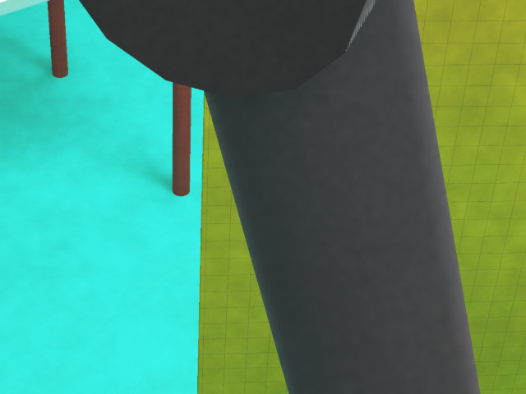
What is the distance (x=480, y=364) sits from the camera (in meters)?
1.279

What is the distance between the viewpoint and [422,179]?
18.57 inches

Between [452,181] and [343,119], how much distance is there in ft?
2.278

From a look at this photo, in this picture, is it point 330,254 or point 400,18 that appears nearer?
point 400,18

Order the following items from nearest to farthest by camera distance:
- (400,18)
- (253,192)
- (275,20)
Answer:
(275,20) < (400,18) < (253,192)

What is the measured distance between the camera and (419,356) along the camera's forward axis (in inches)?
19.90

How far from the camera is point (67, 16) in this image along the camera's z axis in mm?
2452

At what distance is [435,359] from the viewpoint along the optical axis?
51.2cm

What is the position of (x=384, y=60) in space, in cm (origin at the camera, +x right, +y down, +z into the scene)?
(4.0, -4.5, 43.9)

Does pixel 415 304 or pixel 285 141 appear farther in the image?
pixel 415 304

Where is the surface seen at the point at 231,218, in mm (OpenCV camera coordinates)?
(-27, 19, 1131)

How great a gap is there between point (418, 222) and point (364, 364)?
2.43 inches

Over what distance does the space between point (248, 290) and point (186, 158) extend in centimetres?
86.1

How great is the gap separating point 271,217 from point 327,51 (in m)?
0.093

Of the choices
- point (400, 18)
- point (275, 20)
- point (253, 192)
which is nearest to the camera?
point (275, 20)

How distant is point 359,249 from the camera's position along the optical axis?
0.472m

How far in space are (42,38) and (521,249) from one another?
1.407m

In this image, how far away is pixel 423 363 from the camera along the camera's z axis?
0.508m

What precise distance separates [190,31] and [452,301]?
0.166 meters

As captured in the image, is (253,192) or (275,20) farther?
(253,192)

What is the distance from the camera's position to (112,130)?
86.55 inches

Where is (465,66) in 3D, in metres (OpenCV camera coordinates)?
(0.160, -0.104, 1.046)

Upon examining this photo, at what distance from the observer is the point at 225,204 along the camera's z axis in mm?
1120
